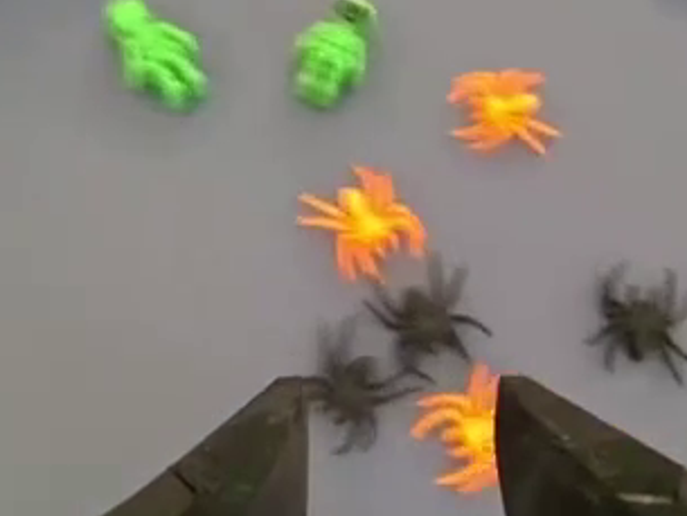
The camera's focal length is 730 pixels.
Query: On screen, relative to the black spider at [420, 318], is the green skeleton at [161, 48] up or down?
Result: Up
Query: Taking the orange spider at [366, 217] as the fixed target, in which direction, right or left, must the green skeleton travel within the frame?
Result: Right
Query: Considering the location of the orange spider at [366, 217], what displacement along the camera's left/right, up/down and forward/back would the black spider at [420, 318] need to reach it?
Result: Left by 1.4 centimeters, then up by 2.7 centimeters, then forward by 0.7 centimeters
Query: Does the green skeleton measure under 1 centimeter across? Return a boolean.
Result: False
